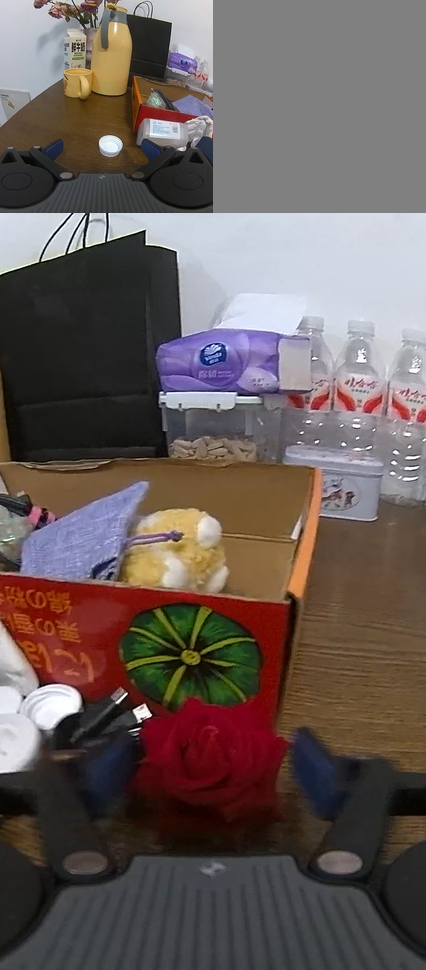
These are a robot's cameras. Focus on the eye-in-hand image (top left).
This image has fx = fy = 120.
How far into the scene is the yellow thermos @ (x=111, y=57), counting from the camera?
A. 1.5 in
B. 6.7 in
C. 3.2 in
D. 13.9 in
D
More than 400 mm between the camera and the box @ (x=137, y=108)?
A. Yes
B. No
B
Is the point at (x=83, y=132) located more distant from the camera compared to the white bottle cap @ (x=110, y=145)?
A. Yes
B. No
A
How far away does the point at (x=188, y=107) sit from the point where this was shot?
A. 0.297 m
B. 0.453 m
A
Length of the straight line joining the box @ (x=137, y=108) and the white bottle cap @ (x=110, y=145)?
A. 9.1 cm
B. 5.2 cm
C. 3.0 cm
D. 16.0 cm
A
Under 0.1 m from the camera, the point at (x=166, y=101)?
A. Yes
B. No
B
